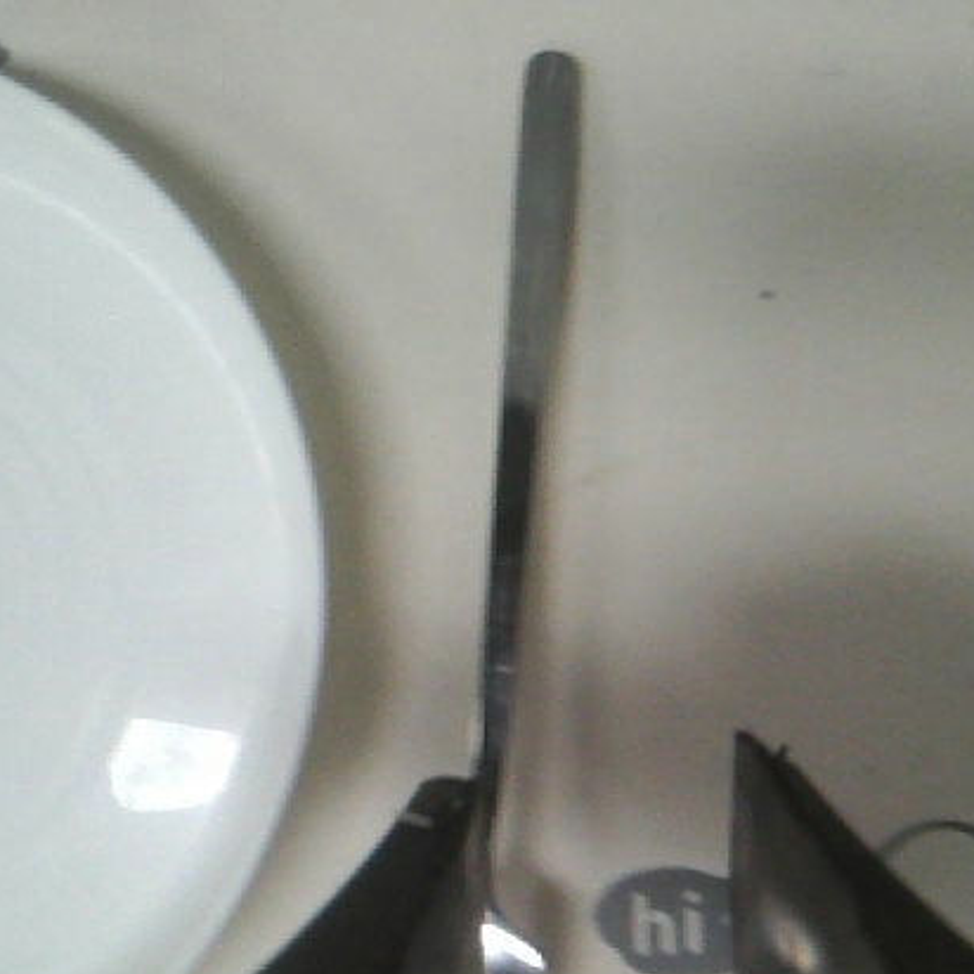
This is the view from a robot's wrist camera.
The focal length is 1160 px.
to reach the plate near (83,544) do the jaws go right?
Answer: No.
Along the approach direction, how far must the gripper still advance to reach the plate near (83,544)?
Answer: 0.083m.
